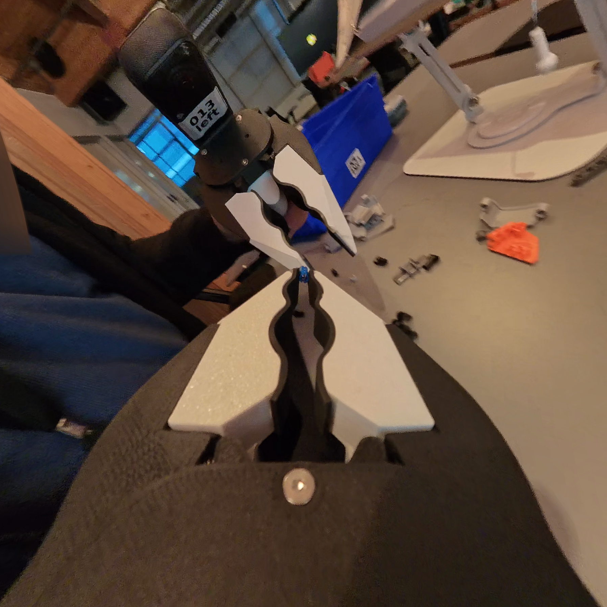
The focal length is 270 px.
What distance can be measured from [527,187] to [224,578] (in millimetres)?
330

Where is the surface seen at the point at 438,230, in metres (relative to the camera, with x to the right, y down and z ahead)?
(0.141, -0.077, 0.285)

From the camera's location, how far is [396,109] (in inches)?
20.35

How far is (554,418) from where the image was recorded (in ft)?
0.485

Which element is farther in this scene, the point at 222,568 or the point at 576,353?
the point at 576,353

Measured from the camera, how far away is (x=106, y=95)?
4681 mm

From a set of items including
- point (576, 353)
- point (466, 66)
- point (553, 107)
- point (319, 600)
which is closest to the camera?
point (319, 600)

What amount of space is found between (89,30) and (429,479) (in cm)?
588.0

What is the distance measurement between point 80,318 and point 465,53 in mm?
777

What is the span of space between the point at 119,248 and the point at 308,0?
6500 millimetres

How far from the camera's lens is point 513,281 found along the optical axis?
204 mm

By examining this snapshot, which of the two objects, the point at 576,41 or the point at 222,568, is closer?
the point at 222,568

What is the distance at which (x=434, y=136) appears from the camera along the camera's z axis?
15.74 inches

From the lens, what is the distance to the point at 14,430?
0.174 metres

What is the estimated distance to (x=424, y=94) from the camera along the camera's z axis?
1.742ft

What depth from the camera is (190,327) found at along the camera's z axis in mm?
364

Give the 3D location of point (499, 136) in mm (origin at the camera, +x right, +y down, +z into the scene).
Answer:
(218, -187, 301)
